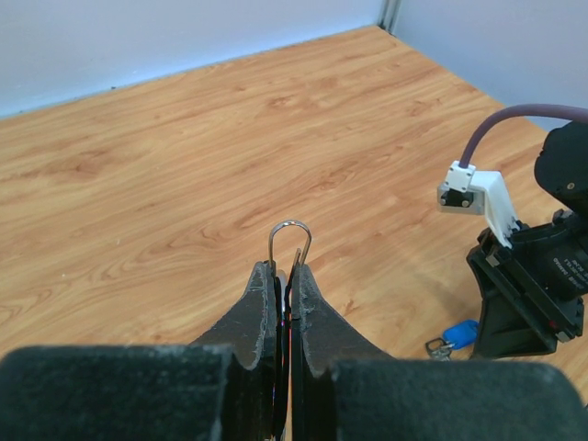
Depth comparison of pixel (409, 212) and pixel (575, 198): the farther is pixel (409, 212).
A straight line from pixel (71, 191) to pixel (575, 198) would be 0.509 m long.
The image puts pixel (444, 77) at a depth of 0.762 m.
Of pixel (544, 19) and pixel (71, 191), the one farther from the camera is pixel (544, 19).
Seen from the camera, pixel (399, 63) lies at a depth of 0.777 m.
